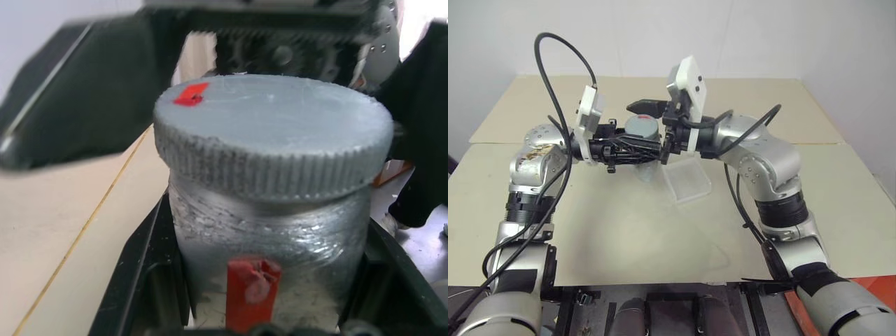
Prompt: Which of these is closer to the viewer: the point at (256, 21) or the silver-grey jar located at (270, 238)?
[A] the silver-grey jar located at (270, 238)
[B] the point at (256, 21)
Response: A

Prompt: Which of these is closer to the viewer: the point at (394, 289) or the point at (381, 52)?
[A] the point at (394, 289)
[B] the point at (381, 52)
Response: A

Prompt: Depth estimate for the point at (212, 236), please.
[A] 0.056 meters
[B] 0.026 meters
Response: A

Prompt: Work out how far the point at (169, 234) is from the camera's viewpoint.
[A] 0.127 meters
[B] 0.065 meters
[C] 0.033 meters
Response: B

Prompt: How far away does the point at (146, 28) sit from the point where this was shot?
[A] 0.108 meters
[B] 0.070 meters
Response: B

Prompt: Work out how far the point at (394, 289) is from the point at (154, 56).
[A] 0.081 meters
[B] 0.051 meters
Response: A

Prompt: So how far away from us is the point at (154, 56) in this picture?
[A] 0.161 meters
[B] 0.075 meters
[C] 0.347 meters
Response: B

Prompt: What is the true 3D distance from the point at (381, 52) to the silver-grey jar located at (270, 238)?
[A] 0.162 meters
[B] 0.769 meters
[C] 0.353 meters
Response: A

